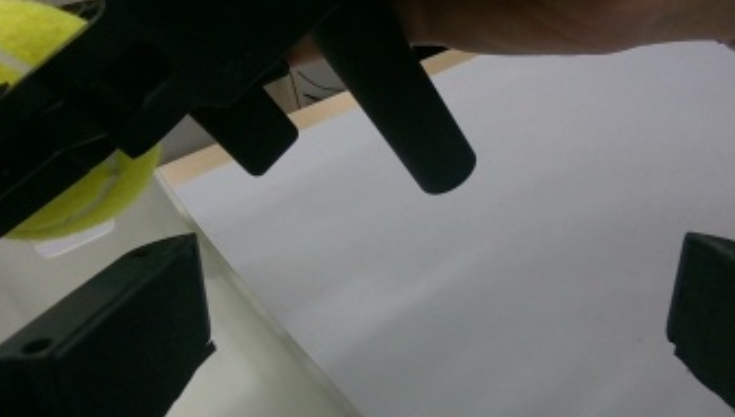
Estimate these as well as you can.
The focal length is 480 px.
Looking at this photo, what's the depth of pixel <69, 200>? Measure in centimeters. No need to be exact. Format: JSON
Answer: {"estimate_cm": 11}
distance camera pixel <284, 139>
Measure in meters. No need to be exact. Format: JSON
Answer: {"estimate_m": 0.12}
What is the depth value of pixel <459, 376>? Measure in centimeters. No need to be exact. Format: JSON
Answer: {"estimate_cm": 23}
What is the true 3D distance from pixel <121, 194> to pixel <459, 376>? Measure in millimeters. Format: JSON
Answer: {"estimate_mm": 176}
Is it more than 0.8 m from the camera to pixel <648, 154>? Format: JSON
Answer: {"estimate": false}
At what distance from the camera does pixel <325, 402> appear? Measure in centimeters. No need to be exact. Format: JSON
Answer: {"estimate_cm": 23}
